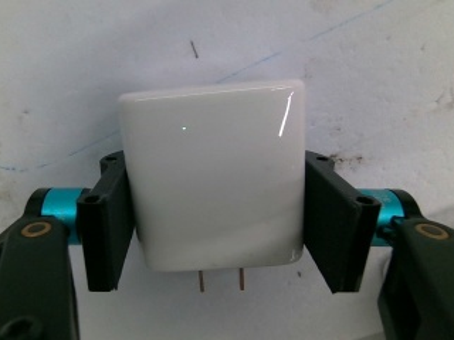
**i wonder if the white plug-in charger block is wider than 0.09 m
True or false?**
false

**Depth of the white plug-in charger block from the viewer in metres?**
around 0.071 m

